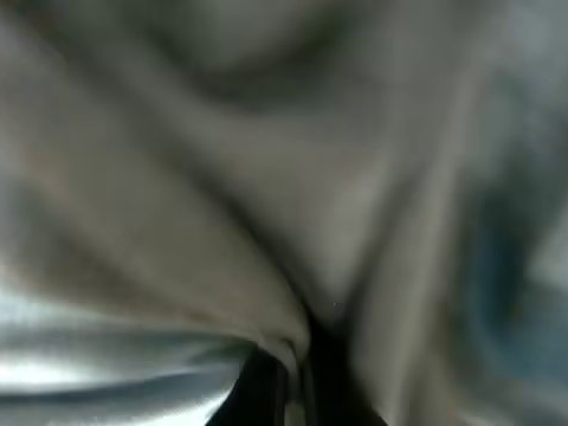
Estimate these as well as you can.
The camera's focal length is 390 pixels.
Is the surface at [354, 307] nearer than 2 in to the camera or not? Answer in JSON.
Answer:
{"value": false}
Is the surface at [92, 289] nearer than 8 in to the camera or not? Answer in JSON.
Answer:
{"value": true}
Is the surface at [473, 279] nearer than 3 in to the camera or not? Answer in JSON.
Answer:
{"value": false}
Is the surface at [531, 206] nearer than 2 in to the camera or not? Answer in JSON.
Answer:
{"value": false}
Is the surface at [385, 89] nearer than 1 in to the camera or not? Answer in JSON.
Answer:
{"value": false}
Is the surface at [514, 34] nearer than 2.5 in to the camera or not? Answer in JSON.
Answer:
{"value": false}
